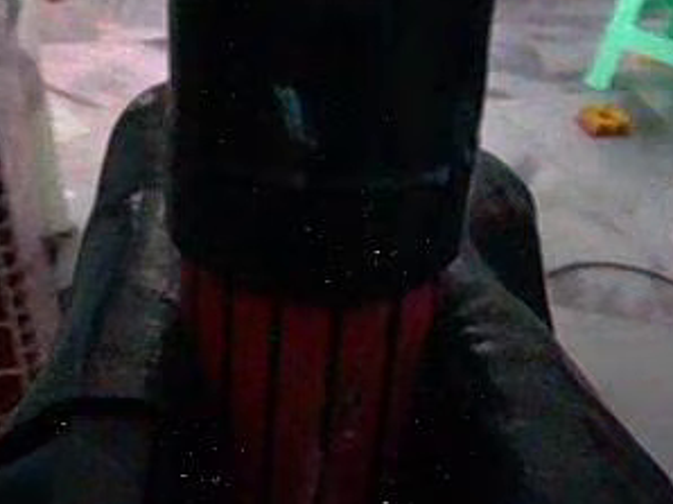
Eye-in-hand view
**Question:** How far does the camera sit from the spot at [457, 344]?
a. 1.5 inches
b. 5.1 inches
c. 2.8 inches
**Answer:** c.

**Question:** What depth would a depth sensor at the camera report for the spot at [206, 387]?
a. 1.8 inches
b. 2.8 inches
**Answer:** b.

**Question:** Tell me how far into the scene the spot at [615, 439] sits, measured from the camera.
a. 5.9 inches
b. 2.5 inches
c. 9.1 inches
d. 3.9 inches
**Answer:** b.

